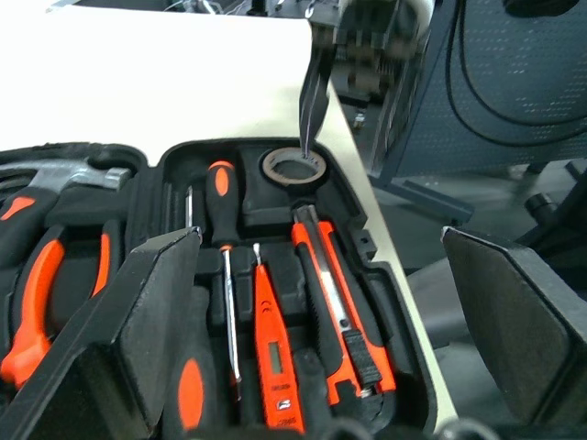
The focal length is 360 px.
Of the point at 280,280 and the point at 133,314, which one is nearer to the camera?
the point at 133,314

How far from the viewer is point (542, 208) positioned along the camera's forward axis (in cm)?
61.0

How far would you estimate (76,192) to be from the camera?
256 mm

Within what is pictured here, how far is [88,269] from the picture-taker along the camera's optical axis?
21.8cm

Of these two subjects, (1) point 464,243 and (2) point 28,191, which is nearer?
(1) point 464,243

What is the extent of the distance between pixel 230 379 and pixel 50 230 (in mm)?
152

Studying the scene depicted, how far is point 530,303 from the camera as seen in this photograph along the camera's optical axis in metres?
0.067

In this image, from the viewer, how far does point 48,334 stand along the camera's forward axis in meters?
0.186

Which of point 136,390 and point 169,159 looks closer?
point 136,390

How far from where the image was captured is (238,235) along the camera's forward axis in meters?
0.251

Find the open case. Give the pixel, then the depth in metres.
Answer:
(368,253), 0.238 metres

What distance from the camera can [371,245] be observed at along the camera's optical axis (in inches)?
9.49

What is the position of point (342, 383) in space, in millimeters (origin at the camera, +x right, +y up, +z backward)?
(26, -83, -185)

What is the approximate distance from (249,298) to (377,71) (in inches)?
6.63

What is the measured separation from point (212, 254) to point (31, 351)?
0.104m

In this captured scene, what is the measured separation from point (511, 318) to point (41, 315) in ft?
0.709

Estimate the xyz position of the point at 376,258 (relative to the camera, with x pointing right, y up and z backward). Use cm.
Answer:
(6.1, -2.7, -26.4)

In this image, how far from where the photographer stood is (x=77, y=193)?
255mm
